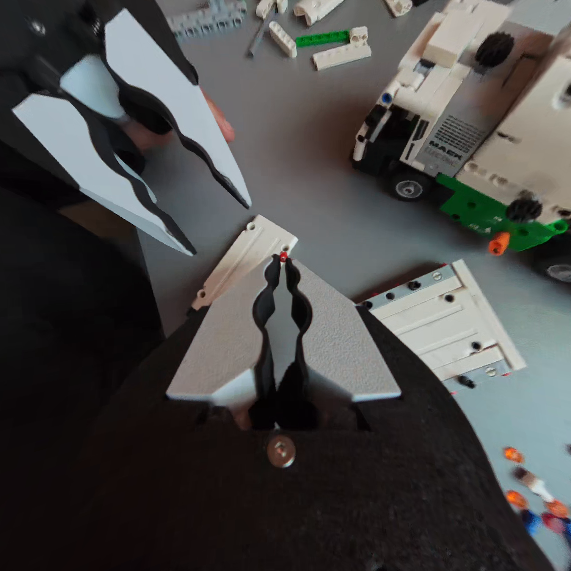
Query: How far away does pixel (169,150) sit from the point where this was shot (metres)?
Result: 0.217
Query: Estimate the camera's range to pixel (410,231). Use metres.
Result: 0.181
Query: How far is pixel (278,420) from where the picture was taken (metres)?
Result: 0.168
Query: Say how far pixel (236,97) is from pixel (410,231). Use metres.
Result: 0.195
